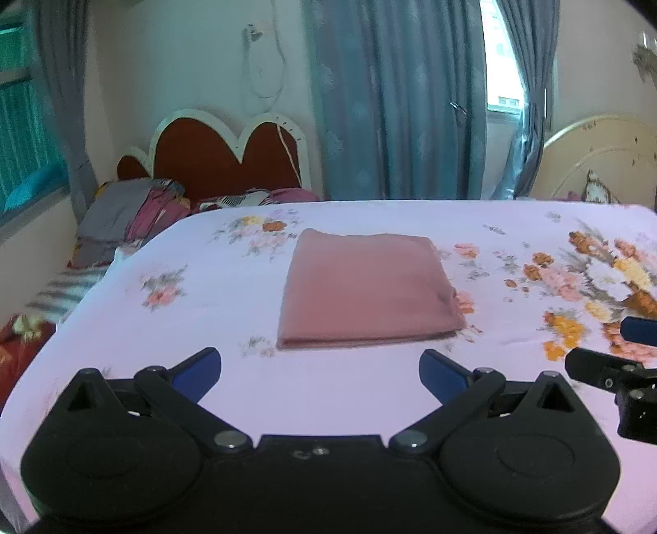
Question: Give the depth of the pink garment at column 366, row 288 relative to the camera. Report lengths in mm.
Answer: 438 millimeters

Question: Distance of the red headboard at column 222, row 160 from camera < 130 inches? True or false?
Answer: True

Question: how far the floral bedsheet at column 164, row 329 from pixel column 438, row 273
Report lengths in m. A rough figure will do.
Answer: 0.44 meters

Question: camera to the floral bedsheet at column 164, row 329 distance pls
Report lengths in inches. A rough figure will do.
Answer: 17 inches

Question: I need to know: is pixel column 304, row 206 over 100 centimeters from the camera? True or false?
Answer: False

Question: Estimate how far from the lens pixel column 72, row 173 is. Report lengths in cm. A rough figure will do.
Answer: 132 centimeters

